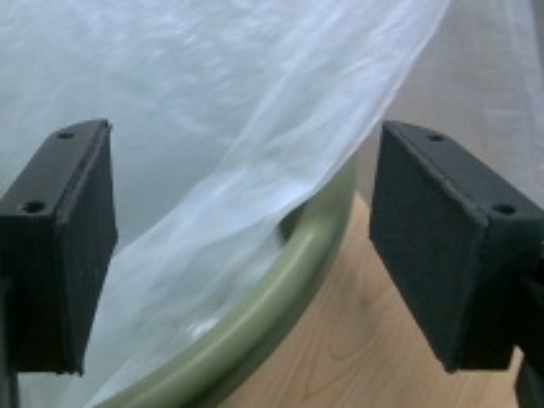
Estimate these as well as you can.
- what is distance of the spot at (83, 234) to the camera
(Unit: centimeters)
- 8.5 cm
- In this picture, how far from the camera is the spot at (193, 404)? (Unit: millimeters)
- 107 mm
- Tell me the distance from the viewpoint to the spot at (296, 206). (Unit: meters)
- 0.136 m
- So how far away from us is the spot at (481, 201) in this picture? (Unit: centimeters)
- 8.3 cm
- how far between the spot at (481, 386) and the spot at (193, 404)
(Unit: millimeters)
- 255 mm
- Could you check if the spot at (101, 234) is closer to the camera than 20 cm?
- Yes
